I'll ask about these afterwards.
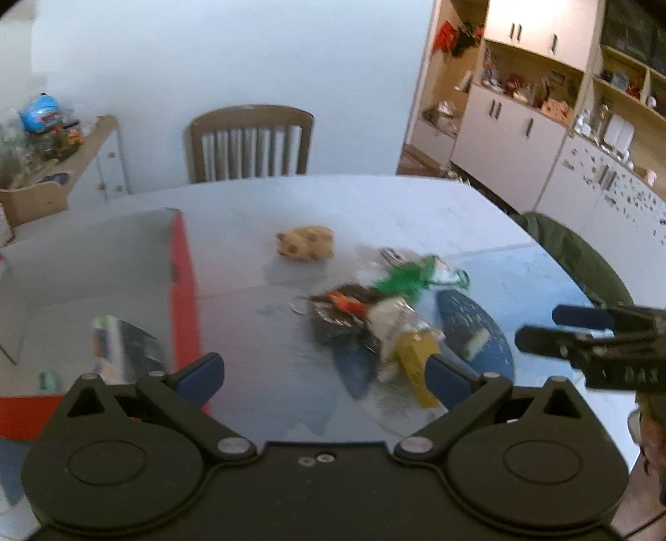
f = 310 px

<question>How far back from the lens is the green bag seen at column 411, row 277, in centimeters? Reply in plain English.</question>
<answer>The depth of the green bag seen at column 411, row 277 is 38.9 centimetres.</answer>
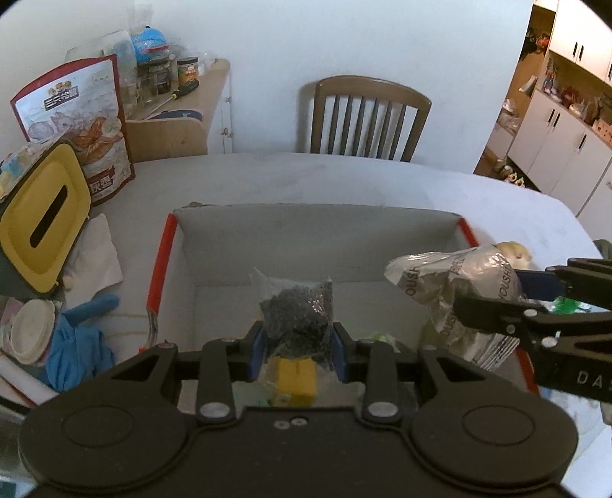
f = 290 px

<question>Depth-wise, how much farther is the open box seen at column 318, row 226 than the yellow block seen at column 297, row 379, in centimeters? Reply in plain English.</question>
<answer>The depth of the open box seen at column 318, row 226 exceeds that of the yellow block seen at column 297, row 379 by 5.5 centimetres.</answer>
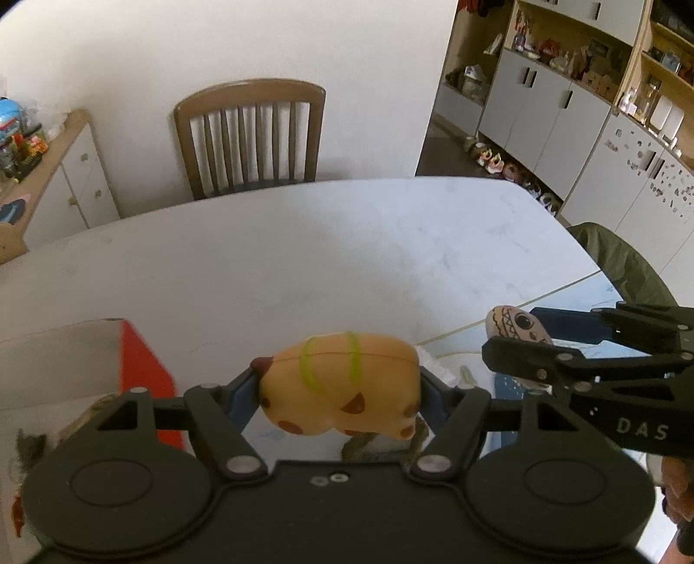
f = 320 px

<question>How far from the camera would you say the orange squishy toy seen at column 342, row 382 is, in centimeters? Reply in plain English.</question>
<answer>From the viewpoint of this photo, the orange squishy toy seen at column 342, row 382 is 12.1 centimetres away.</answer>
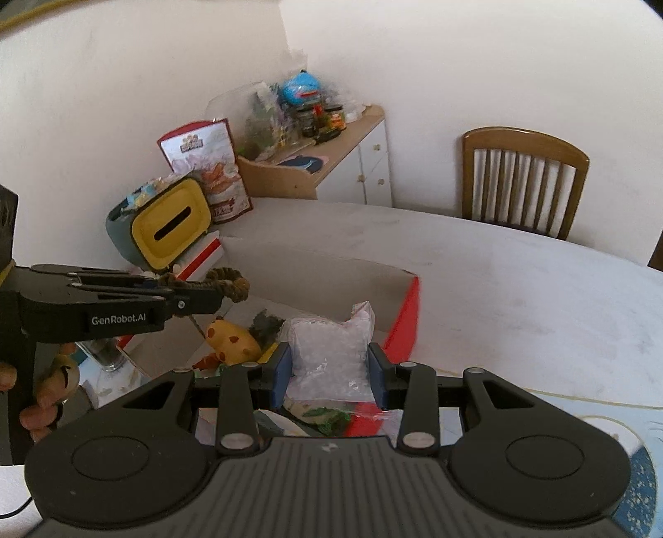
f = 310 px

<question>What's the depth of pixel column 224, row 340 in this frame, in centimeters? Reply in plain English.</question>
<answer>The distance from the camera to pixel column 224, row 340 is 34.3 centimetres.</answer>
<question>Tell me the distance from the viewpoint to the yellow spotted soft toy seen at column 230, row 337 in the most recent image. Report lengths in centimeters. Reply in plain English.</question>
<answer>The yellow spotted soft toy seen at column 230, row 337 in the most recent image appears at a camera distance of 34.4 centimetres.</answer>
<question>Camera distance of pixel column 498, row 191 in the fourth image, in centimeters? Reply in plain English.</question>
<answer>The estimated depth of pixel column 498, row 191 in the fourth image from the camera is 93.7 centimetres.</answer>
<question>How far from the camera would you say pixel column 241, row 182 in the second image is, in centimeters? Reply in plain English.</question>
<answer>Seen from the camera, pixel column 241, row 182 in the second image lies at a depth of 42.5 centimetres.</answer>
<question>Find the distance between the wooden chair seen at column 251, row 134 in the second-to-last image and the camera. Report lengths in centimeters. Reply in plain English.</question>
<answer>The camera depth at the wooden chair seen at column 251, row 134 in the second-to-last image is 91.4 centimetres.</answer>
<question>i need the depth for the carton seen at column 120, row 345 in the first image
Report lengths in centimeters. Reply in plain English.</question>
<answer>Along the camera's viewing axis, the carton seen at column 120, row 345 in the first image is 24.2 centimetres out.</answer>
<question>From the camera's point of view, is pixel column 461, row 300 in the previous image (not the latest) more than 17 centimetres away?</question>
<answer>Yep.</answer>
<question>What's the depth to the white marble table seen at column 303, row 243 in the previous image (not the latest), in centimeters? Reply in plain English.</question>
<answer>Measured from the camera, the white marble table seen at column 303, row 243 in the previous image (not the latest) is 40.5 centimetres away.</answer>
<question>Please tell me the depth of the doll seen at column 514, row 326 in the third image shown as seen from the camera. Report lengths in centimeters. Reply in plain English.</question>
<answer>From where the picture was taken, the doll seen at column 514, row 326 in the third image shown is about 14.9 centimetres away.</answer>
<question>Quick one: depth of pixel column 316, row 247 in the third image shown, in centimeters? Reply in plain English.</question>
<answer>The picture puts pixel column 316, row 247 in the third image shown at a depth of 40.4 centimetres.</answer>
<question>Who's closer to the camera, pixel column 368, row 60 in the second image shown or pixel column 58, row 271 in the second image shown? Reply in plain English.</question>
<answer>Between pixel column 368, row 60 in the second image shown and pixel column 58, row 271 in the second image shown, the one more in the foreground is pixel column 58, row 271 in the second image shown.</answer>
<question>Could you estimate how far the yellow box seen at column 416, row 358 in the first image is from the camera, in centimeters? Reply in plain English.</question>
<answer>The z-distance from the camera to the yellow box seen at column 416, row 358 in the first image is 28.6 centimetres.</answer>
